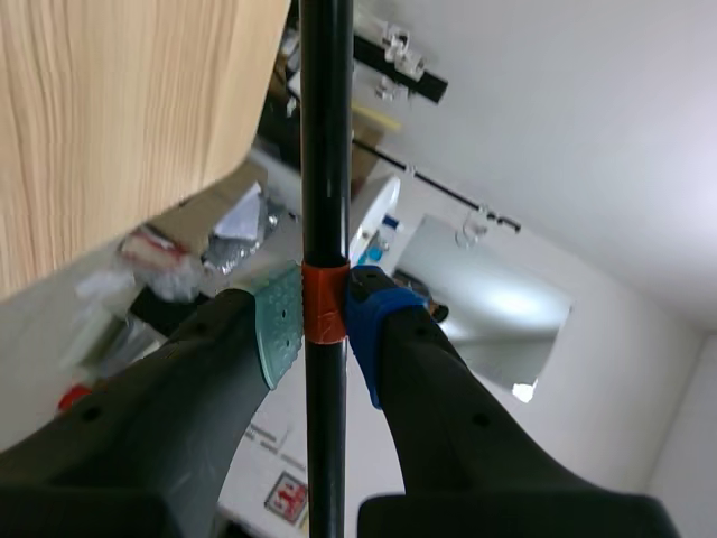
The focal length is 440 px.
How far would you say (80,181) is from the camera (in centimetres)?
25.6

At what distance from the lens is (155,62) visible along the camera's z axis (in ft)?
0.851

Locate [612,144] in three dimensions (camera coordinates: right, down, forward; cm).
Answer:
(87.1, -43.3, 153.4)

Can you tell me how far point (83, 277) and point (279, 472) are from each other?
1445 mm

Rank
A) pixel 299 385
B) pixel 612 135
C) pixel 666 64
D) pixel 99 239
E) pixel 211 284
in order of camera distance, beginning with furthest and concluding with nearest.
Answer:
pixel 299 385 → pixel 211 284 → pixel 612 135 → pixel 666 64 → pixel 99 239

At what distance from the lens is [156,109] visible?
0.928ft

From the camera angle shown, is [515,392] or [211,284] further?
[515,392]

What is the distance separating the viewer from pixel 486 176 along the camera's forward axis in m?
2.123

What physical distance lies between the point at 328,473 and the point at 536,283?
7.726 ft

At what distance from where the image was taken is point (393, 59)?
149.6 centimetres

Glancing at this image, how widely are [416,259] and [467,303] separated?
35.3 centimetres

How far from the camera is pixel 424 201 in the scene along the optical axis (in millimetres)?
2374

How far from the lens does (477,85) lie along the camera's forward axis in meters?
1.630

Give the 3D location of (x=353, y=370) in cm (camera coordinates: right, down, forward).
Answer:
(-6.2, 51.7, 217.7)

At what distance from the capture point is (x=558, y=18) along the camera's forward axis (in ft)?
4.081

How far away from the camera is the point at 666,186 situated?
1573mm

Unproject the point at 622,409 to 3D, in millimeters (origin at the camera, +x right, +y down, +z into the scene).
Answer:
(1302, 728, 2199)

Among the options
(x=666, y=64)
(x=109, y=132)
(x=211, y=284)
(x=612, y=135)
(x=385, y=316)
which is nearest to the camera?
(x=385, y=316)

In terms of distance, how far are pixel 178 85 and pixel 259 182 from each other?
1.616m

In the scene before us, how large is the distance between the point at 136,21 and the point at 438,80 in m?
1.425

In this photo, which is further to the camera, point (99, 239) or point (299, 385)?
point (299, 385)

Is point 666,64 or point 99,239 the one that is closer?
point 99,239

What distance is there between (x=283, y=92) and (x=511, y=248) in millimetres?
1385
